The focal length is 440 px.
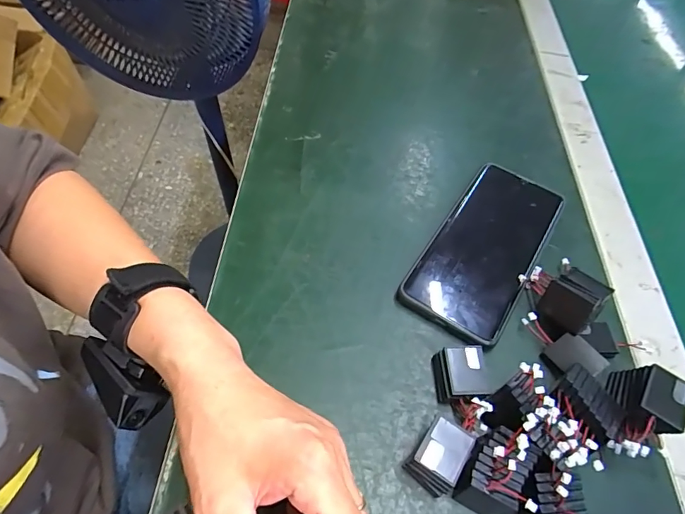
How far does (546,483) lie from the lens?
22.9cm

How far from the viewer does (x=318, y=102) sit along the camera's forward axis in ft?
1.45

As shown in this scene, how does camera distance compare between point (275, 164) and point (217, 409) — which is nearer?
point (217, 409)

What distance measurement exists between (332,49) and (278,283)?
303mm

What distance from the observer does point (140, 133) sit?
53.03 inches

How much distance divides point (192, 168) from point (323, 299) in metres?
1.10

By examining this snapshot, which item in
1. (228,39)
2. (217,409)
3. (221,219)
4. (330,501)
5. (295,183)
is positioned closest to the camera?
(330,501)

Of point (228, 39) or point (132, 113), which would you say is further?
point (132, 113)

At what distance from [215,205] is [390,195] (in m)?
0.96

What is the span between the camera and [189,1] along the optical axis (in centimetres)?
49.4

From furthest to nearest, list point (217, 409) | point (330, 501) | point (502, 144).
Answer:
point (502, 144)
point (217, 409)
point (330, 501)

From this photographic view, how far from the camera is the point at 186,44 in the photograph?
0.54 m

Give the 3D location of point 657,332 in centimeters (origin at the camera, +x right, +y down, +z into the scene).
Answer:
(22.7, 5.5, 31.4)

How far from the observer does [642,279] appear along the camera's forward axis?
0.34 m

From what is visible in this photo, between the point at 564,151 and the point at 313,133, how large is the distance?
243mm

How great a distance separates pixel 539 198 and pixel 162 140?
1244mm

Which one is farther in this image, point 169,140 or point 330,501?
point 169,140

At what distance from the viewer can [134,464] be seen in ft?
1.31

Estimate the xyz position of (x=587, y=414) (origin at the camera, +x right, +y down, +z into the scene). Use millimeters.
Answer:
(139, 89, 248)

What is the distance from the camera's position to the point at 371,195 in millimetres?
375

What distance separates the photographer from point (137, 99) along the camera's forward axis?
1412mm

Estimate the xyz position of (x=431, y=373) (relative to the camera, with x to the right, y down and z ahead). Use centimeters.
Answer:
(5.9, 7.7, 28.8)

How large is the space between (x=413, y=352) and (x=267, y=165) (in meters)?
0.21
